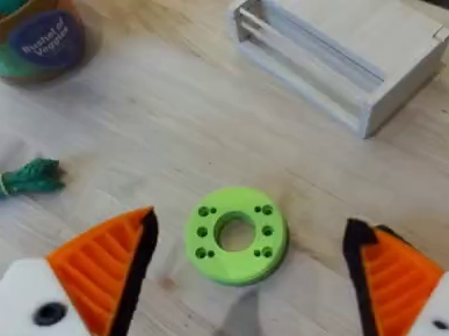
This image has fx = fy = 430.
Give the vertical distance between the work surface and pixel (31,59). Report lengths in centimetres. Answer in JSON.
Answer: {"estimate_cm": 4.8}
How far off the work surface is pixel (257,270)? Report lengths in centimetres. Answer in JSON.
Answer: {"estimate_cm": 2.0}
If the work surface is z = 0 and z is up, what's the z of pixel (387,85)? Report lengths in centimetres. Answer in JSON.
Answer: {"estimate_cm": 5.4}
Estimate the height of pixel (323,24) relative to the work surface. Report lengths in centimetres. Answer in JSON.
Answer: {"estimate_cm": 5.3}
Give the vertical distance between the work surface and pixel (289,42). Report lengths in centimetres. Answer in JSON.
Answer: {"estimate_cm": 3.1}
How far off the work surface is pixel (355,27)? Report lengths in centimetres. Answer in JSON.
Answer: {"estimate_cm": 5.3}
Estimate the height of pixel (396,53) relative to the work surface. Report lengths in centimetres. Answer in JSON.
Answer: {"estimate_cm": 5.3}
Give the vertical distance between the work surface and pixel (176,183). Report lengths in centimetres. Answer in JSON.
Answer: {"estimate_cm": 0.0}
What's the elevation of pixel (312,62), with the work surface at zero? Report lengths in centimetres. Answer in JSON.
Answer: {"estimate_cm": 2.4}
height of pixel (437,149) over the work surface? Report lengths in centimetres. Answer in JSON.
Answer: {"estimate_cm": 0.0}
